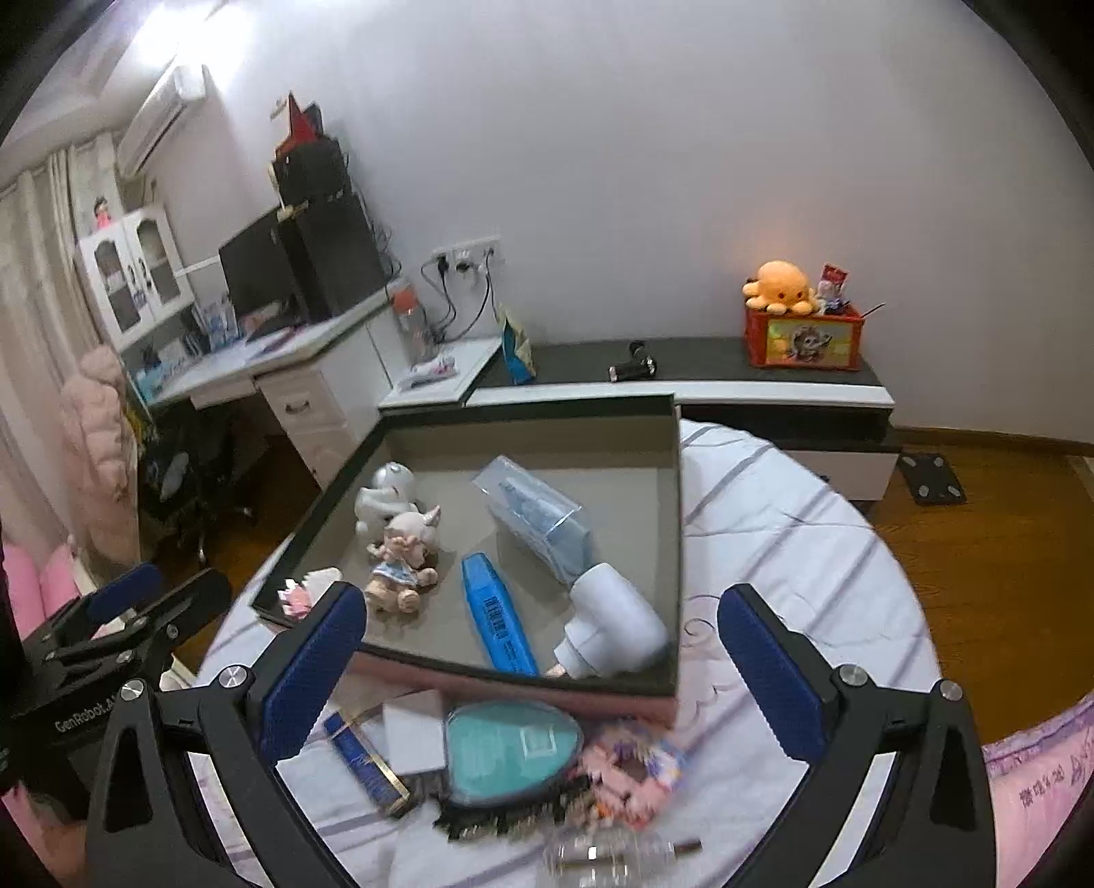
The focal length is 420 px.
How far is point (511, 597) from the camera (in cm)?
27.3
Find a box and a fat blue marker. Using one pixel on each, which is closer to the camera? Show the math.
Box: pixel (609, 454), depth ≈ 36.4 cm
Fat blue marker: pixel (499, 627), depth ≈ 24.1 cm
Compare the depths: 24.1 < 36.4
Answer: fat blue marker
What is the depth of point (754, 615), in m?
0.087
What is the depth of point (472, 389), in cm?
121.2
